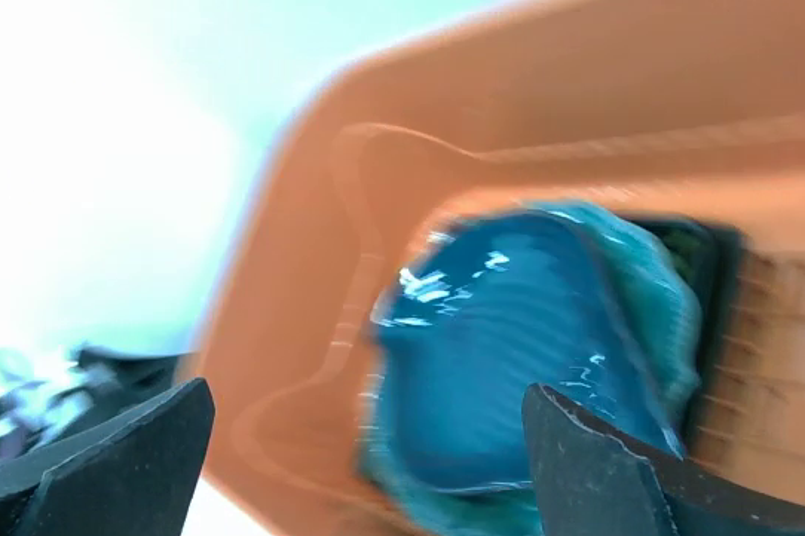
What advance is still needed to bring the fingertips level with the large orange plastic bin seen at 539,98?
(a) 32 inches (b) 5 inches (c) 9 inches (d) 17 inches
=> c
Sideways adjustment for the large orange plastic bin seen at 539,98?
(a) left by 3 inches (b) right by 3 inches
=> b
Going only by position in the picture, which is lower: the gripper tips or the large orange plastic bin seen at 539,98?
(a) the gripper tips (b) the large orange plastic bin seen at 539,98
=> a
